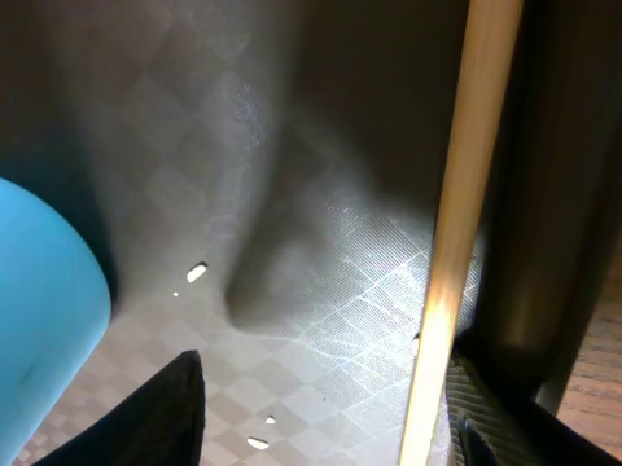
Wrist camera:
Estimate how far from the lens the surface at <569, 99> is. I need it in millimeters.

63

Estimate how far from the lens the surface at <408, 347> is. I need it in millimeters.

96

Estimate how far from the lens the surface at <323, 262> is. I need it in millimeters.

90

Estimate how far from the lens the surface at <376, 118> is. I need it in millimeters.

72

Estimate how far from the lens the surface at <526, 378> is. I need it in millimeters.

91

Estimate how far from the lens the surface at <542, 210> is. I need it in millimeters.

73

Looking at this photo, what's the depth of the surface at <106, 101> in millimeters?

86

